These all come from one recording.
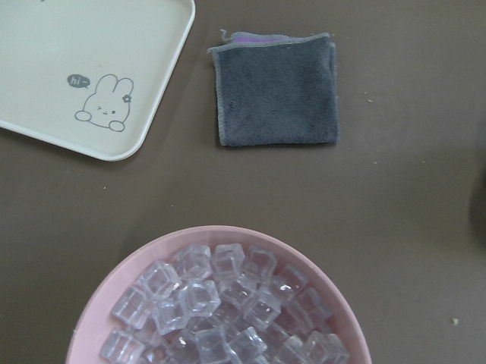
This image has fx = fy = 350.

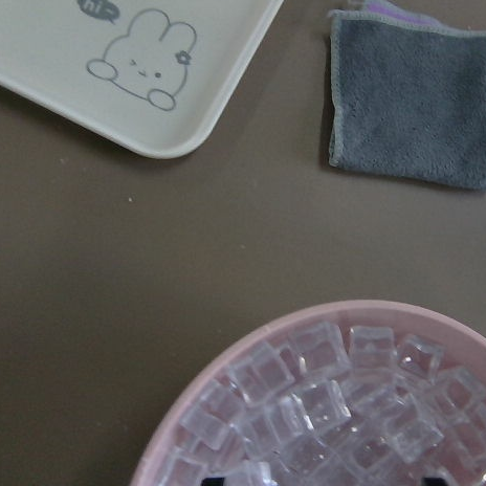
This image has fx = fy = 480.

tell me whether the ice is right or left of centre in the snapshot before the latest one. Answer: Left
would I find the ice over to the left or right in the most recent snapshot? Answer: Right
